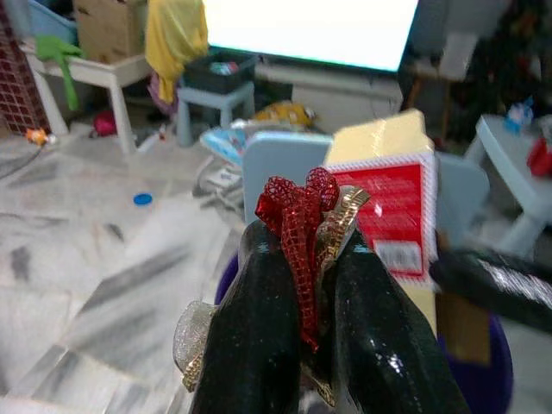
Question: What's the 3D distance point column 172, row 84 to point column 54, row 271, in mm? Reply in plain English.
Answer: Measured in 3D, the distance from point column 172, row 84 to point column 54, row 271 is 802 millimeters.

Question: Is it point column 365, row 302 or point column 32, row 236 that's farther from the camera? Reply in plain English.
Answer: Comparing point column 32, row 236 and point column 365, row 302, the more distant object is point column 32, row 236.

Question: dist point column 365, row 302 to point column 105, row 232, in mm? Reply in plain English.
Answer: The vector from point column 365, row 302 to point column 105, row 232 has a length of 1170 millimeters.

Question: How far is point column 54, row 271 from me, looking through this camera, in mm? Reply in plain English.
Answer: In camera coordinates, point column 54, row 271 has a depth of 966 millimeters.

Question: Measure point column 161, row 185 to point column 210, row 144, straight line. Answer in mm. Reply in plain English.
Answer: A straight line from point column 161, row 185 to point column 210, row 144 would be 415 millimeters long.

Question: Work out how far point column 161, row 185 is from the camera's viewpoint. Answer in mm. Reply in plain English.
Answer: The distance between the camera and point column 161, row 185 comes out to 1288 millimeters.

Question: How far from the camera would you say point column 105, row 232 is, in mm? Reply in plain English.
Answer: The depth of point column 105, row 232 is 1087 millimeters.

